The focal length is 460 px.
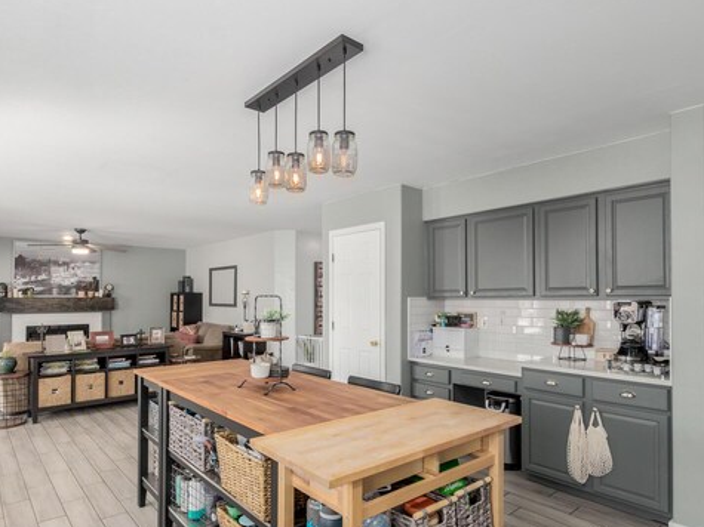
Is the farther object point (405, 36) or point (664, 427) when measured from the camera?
point (664, 427)

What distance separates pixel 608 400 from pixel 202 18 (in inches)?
131

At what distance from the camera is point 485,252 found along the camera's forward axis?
4256mm

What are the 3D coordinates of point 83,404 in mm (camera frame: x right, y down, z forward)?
(-3205, 1691, 5254)

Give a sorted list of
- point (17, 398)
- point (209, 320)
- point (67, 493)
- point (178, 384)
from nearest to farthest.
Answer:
point (178, 384), point (67, 493), point (17, 398), point (209, 320)

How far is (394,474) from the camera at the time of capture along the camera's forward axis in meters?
1.55

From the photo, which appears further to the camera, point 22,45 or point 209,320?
point 209,320

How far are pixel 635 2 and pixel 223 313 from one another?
854 cm

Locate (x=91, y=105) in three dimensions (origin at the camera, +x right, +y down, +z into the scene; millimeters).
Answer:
(-1542, -928, 2677)

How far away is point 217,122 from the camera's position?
9.71ft

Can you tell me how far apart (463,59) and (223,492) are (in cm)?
236

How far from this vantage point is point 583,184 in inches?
143

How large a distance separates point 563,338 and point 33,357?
5427 millimetres

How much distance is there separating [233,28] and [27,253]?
876cm

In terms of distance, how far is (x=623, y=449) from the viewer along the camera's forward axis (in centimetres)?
312

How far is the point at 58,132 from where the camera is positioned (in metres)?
3.07

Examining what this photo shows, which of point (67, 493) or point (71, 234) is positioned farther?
point (71, 234)

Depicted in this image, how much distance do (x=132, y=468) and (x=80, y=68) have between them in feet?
10.0

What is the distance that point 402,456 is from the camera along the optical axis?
1.48m

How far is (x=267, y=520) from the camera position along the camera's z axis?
1.83 m

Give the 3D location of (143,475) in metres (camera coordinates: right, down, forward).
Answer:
(-1.44, 1.46, 3.02)

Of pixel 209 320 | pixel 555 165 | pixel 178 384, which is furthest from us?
pixel 209 320

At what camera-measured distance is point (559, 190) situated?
3.76 m
